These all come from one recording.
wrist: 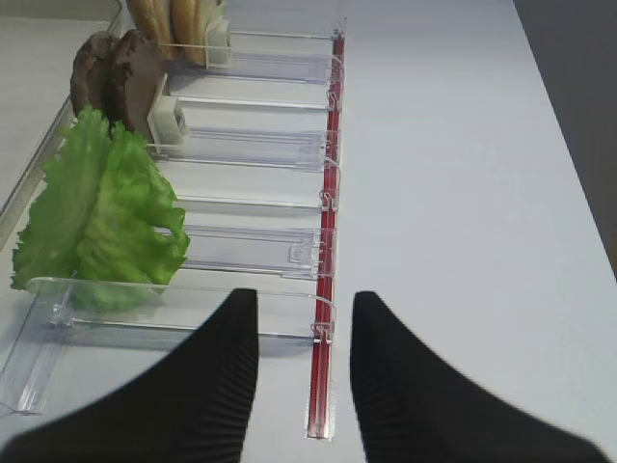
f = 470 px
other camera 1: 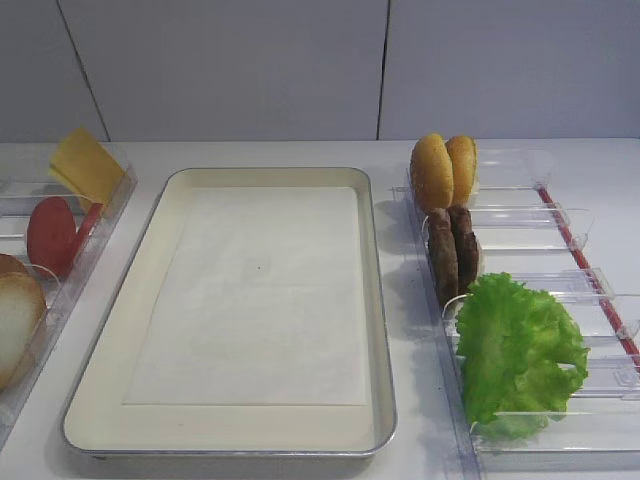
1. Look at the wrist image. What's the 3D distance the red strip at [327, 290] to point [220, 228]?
7.7 cm
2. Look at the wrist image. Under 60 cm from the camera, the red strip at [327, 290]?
Yes
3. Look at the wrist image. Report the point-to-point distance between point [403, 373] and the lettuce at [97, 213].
18.9 cm
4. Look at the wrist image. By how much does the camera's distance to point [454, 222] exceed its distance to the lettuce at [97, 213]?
5.9 cm
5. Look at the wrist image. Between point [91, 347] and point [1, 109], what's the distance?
21.8 cm
